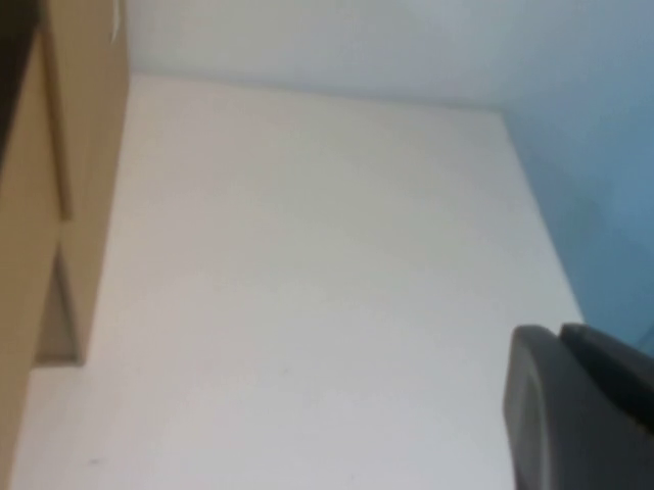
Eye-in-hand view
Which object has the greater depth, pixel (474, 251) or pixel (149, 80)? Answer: pixel (149, 80)
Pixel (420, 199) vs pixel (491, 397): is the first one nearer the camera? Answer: no
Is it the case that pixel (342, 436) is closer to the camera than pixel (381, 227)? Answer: yes
